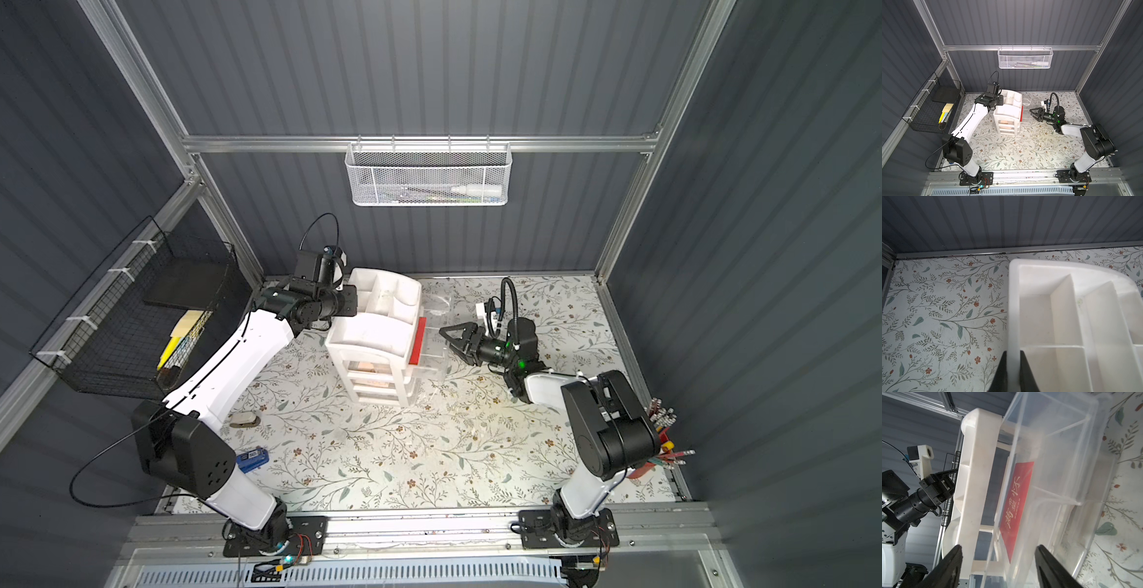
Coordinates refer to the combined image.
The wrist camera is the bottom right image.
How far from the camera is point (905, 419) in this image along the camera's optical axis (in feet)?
1.79

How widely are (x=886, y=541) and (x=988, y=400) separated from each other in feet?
2.07

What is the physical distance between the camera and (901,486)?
9.46 inches

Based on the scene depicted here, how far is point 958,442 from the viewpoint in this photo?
0.64 metres

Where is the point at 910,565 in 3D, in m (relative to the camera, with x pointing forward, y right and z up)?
(0.371, -0.383, -0.265)

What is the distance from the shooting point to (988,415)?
0.14m

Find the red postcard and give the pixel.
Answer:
[1017, 500]

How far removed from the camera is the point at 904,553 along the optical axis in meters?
0.32

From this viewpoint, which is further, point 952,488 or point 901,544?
point 901,544

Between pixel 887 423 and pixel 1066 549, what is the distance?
964mm

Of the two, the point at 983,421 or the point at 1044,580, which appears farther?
the point at 983,421

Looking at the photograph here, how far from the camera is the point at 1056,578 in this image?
67mm

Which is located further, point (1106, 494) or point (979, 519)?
point (1106, 494)

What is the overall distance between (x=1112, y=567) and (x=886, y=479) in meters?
0.45

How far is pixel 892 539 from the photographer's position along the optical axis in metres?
0.25

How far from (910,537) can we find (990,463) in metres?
0.77

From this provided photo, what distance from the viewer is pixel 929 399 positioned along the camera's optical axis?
0.55m

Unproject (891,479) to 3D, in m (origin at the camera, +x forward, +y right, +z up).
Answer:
(0.227, -0.285, 0.024)
